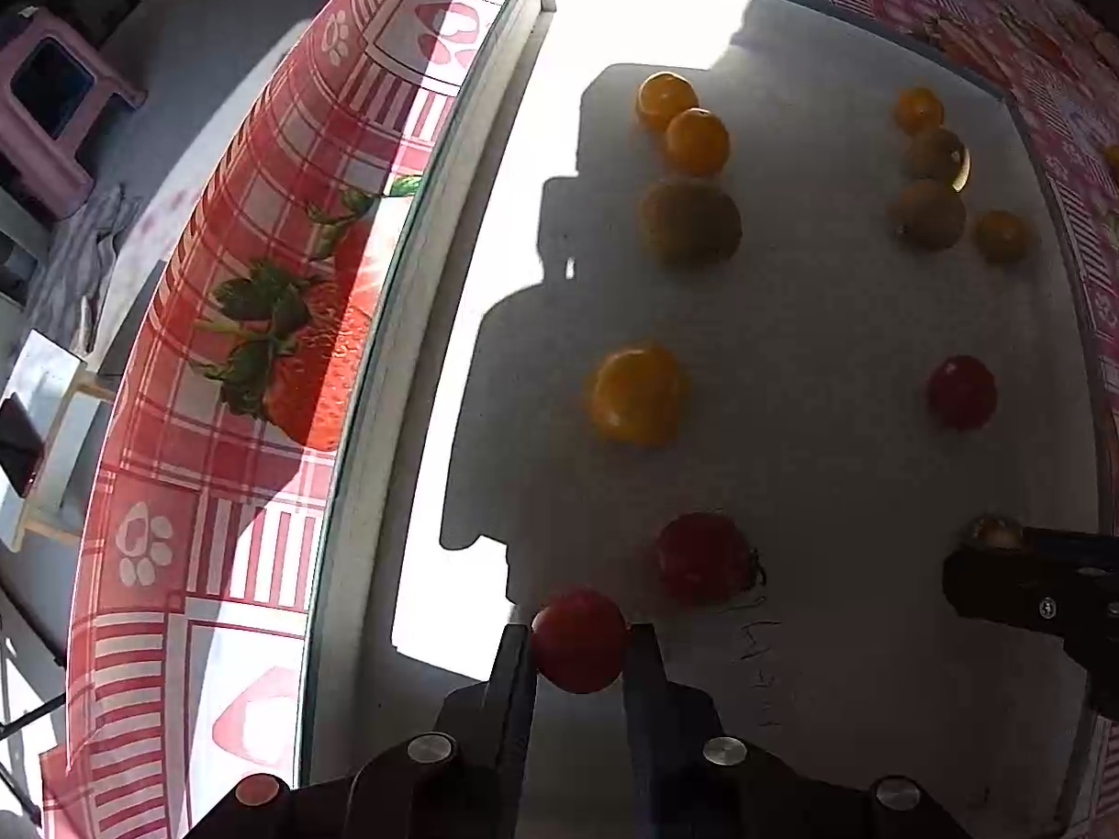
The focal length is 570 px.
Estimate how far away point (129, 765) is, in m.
0.086
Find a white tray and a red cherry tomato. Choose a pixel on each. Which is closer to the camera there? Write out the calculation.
White tray: at (481, 497), depth ≈ 13.7 cm
Red cherry tomato: at (577, 633), depth ≈ 11.6 cm
Comparison: 11.6 < 13.7
Closer to the camera: red cherry tomato
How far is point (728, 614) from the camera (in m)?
0.136
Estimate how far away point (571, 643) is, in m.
0.115
